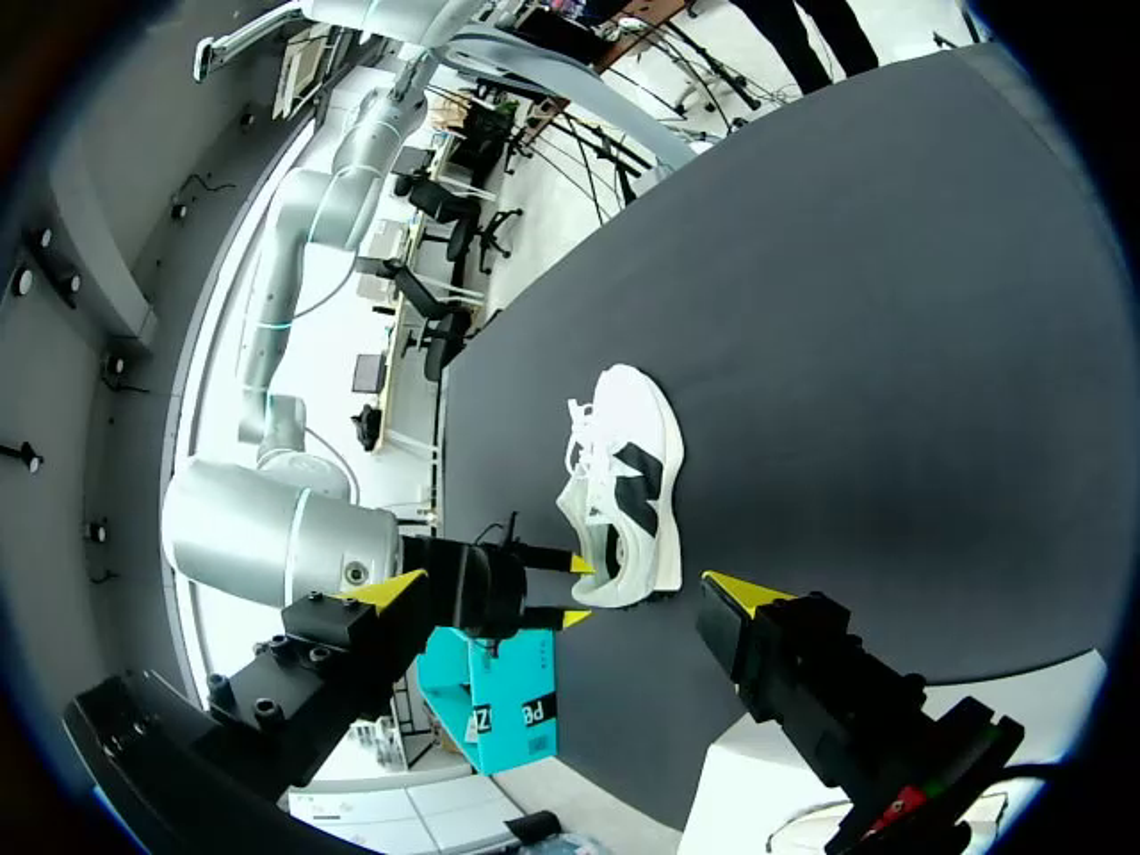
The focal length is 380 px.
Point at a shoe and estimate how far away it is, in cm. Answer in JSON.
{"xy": [624, 449], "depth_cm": 41.5}
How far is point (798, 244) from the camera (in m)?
0.309
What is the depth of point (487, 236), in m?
2.963
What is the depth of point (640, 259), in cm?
51.1
